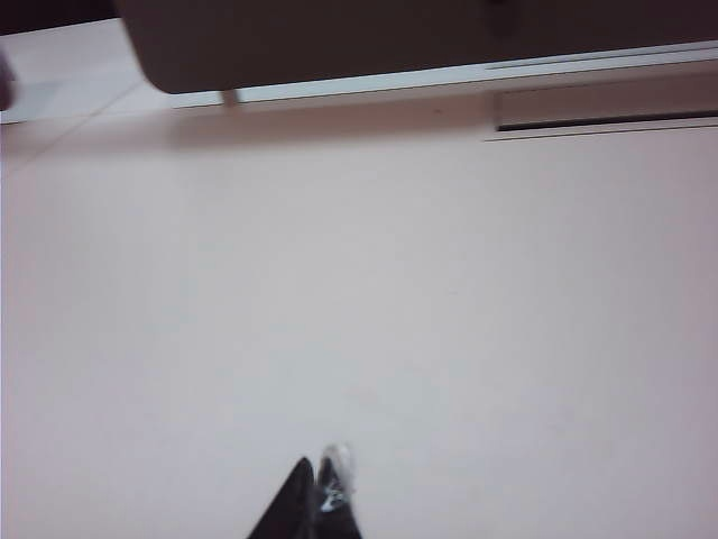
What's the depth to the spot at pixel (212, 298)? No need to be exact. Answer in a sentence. Its depth is about 13 inches.
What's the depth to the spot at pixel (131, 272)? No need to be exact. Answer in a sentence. Its depth is about 15 inches.
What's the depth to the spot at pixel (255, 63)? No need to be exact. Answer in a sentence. Its depth is about 23 inches.
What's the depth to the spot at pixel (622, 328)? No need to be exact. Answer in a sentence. Its depth is about 10 inches.
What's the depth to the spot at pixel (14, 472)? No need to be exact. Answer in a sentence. Its depth is about 10 inches.
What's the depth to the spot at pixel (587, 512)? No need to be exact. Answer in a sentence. Its depth is about 8 inches.
